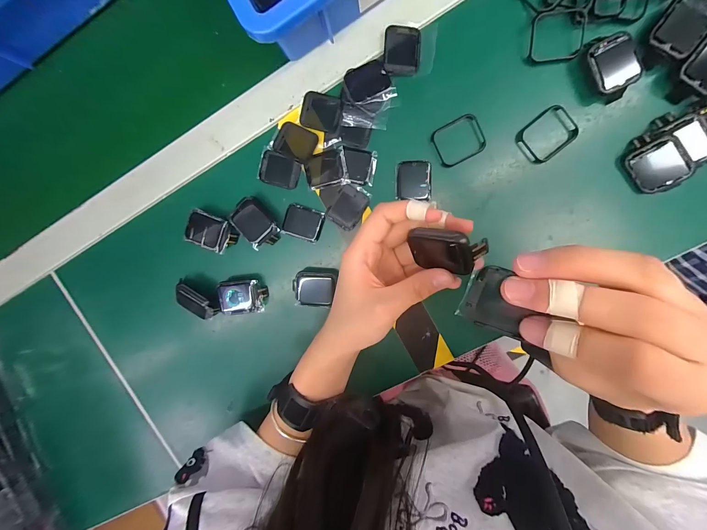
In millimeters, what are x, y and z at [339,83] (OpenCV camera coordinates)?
(-13, -170, 283)

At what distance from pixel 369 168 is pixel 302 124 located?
0.255 ft

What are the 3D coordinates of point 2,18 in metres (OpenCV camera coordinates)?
(-0.309, -0.217, 0.266)

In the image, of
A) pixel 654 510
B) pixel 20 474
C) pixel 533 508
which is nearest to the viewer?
pixel 533 508

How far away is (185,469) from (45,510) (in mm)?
322

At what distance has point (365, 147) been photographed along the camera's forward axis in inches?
11.52

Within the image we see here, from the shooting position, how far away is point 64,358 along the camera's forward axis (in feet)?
1.33

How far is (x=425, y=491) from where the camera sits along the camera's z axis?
0.742 ft

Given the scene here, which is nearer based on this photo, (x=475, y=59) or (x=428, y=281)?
(x=428, y=281)

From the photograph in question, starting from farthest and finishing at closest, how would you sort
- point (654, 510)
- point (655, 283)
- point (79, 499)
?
point (79, 499)
point (654, 510)
point (655, 283)

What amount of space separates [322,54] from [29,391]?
546 mm

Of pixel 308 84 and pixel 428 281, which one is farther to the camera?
pixel 308 84

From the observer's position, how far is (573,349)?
0.434ft

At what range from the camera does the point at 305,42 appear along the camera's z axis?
0.27 m

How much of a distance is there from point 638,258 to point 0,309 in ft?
1.96

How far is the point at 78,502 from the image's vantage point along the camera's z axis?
436mm

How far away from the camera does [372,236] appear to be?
8.61 inches

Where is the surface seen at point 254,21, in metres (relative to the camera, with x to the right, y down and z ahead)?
(-0.072, -0.176, 0.218)

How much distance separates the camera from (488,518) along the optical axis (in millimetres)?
203

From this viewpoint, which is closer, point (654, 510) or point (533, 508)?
point (533, 508)

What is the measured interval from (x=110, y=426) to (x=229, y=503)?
1.039 feet

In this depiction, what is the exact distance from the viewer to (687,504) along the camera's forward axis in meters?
0.21

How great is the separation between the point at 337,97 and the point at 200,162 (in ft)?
0.54
